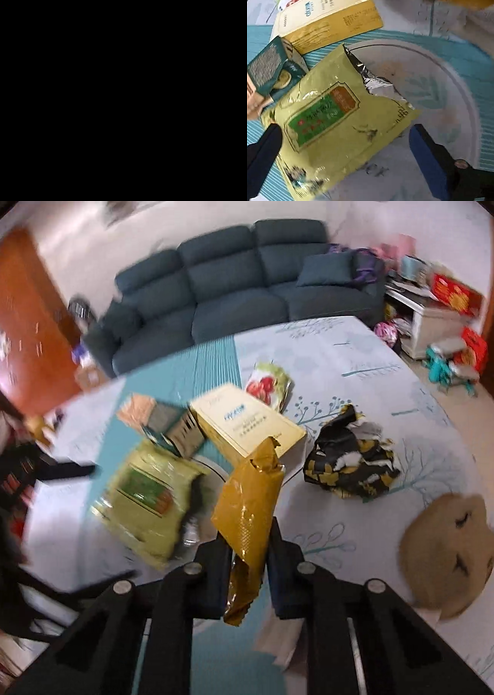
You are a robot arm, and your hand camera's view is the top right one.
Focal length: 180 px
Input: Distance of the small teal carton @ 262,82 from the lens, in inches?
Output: 5.5
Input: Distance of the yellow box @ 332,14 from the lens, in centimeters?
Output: 14.9
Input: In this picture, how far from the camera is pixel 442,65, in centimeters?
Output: 15.4
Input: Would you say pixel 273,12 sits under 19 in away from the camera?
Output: Yep
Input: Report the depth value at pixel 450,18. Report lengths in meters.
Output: 0.161
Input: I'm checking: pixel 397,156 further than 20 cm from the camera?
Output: Nope
